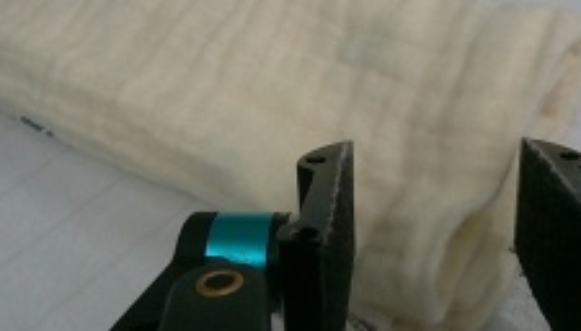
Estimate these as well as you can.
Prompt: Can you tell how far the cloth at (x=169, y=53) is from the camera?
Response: 0.129 m.

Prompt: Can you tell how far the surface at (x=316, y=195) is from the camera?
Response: 0.080 m.

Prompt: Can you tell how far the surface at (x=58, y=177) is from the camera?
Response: 0.157 m.

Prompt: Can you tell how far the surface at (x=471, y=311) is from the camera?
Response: 0.092 m.

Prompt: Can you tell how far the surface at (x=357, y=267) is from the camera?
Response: 0.094 m.

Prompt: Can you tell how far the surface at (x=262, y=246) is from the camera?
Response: 0.076 m.

